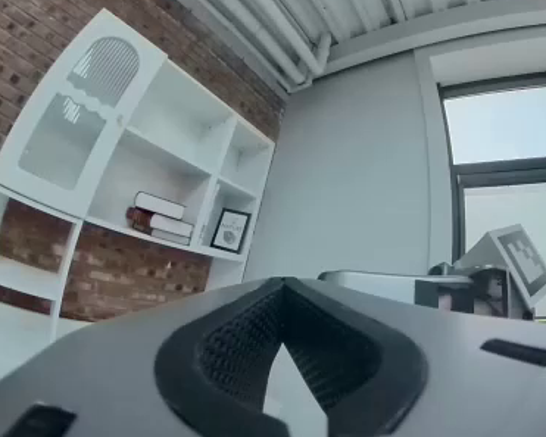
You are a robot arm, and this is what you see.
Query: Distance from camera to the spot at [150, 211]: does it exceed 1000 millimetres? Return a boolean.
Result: false
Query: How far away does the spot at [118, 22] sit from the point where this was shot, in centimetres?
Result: 48.1
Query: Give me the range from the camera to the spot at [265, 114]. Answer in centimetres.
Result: 153.2
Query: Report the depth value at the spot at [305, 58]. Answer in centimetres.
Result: 113.6
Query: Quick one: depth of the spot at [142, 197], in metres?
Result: 0.674
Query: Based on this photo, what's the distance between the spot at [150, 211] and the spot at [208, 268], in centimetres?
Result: 65.7
